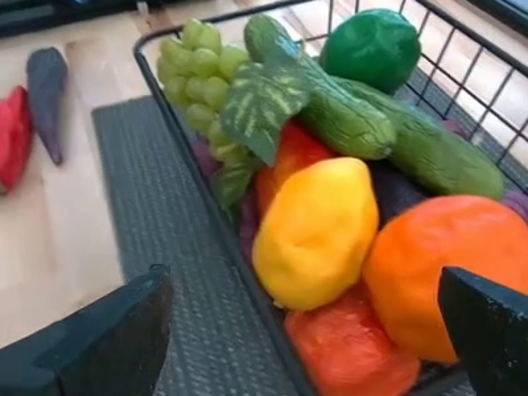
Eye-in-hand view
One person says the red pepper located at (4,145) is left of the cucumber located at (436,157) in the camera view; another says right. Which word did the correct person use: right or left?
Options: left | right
left
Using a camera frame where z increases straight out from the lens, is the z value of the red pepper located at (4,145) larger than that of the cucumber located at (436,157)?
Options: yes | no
yes
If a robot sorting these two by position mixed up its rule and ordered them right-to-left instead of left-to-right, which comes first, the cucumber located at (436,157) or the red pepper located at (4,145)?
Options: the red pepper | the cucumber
the cucumber
